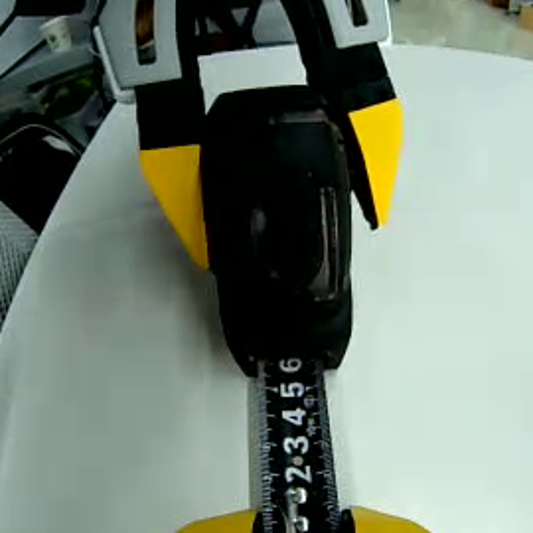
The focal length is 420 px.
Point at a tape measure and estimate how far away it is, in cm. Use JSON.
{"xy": [301, 508], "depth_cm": 11.4}
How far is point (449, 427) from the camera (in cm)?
13.9
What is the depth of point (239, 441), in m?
0.139
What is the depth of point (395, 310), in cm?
17.0
